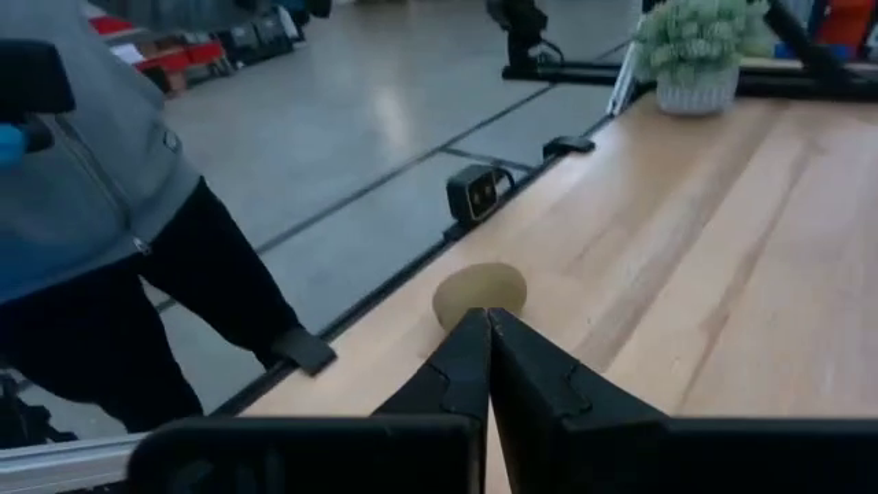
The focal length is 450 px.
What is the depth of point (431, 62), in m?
4.363
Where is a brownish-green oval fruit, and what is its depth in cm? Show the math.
Position in the image: (489, 286)
Edges: (434, 303), (526, 283)
Span in the image = sqrt((526 - 434)^2 + (303 - 283)^2) = 94 px
Actual span: about 7.1 cm
Distance from the camera = focal length * actual span / span in the image = 450 * 7.1 / 94 = 34.0 cm
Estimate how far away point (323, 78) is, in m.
4.444
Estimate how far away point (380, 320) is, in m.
0.371
